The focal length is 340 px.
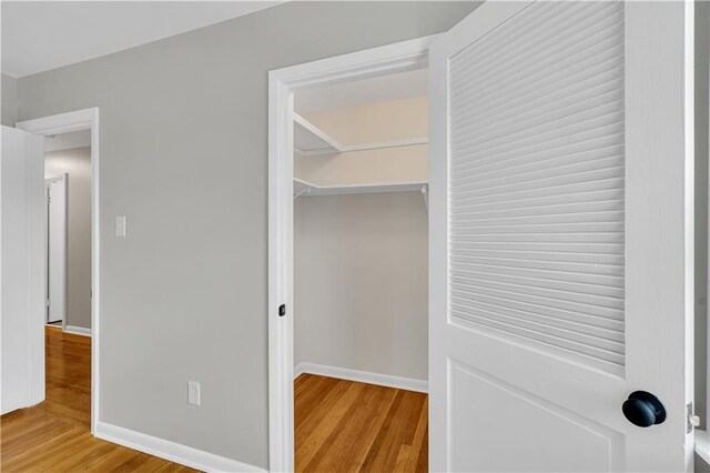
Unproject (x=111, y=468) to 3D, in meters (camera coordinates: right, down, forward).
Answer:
(-1.28, 1.22, 1.81)

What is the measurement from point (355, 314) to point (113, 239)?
177cm

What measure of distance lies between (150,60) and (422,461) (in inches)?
106

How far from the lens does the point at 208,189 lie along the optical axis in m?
1.80

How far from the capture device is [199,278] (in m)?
1.82

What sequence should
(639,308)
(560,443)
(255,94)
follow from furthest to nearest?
(255,94) → (560,443) → (639,308)

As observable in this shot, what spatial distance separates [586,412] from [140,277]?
2.14 m

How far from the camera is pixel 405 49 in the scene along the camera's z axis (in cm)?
142

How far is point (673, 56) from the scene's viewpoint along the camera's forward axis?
0.69 m

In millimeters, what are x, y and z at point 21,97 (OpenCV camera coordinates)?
(-2339, -977, 2408)

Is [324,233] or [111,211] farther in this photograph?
[324,233]

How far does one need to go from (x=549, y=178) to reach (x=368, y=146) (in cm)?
194

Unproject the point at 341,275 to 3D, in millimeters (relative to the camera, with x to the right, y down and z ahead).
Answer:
(-117, 332, 2891)

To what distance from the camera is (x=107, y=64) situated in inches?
81.7

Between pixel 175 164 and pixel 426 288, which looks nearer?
pixel 175 164

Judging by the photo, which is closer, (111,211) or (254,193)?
(254,193)

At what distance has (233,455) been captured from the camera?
5.74 ft

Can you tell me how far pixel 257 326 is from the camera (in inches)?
66.9

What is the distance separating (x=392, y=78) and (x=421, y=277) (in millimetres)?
1448

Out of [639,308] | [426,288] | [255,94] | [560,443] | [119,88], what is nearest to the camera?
[639,308]

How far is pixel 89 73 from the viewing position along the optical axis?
7.00 ft

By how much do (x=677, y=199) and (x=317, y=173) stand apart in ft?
8.09

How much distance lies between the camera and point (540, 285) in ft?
3.12
